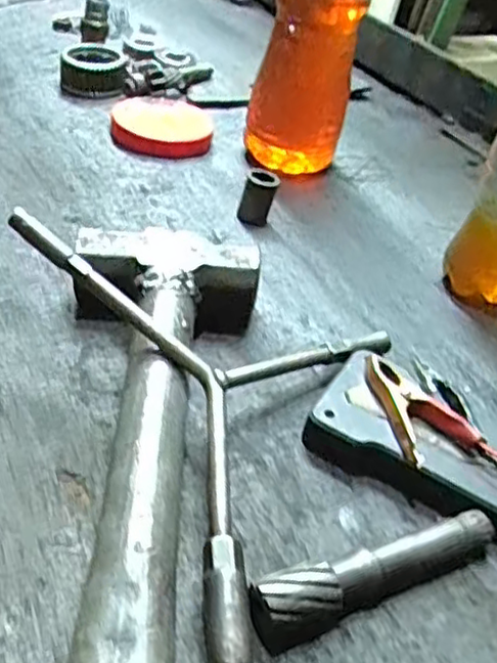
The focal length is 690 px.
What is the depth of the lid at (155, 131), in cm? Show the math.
Edges: (110, 121), (214, 134)
Real span ~ 9.2 cm
Span in pixels = sqrt((214 - 110)**2 + (134 - 121)**2) = 105 px
Depth = focal length * real span / span in pixels = 690 * 9.2 / 105 = 60.5 cm
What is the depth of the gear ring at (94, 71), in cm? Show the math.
Edges: (59, 71), (127, 71)
Real span ~ 6.4 cm
Span in pixels = 127 - 59 = 68 px
Depth = focal length * real span / span in pixels = 690 * 6.4 / 68 = 64.9 cm
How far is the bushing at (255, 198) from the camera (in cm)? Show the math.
Edges: (266, 170), (248, 226)
Real span ~ 4.3 cm
Span in pixels = sqrt((266 - 248)**2 + (226 - 170)**2) = 59 px
Depth = focal length * real span / span in pixels = 690 * 4.3 / 59 = 50.3 cm
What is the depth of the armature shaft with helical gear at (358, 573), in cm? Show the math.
Edges: (265, 609), (494, 534)
Real span ~ 10.2 cm
Span in pixels = sqrt((494 - 265)**2 + (609 - 534)**2) = 241 px
Depth = focal length * real span / span in pixels = 690 * 10.2 / 241 = 29.2 cm
